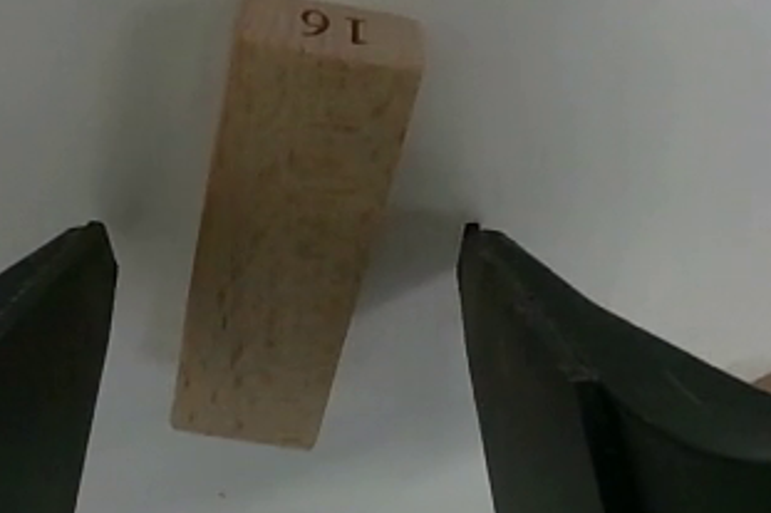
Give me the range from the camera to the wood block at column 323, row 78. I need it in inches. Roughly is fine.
5
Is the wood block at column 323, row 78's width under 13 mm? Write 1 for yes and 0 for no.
0
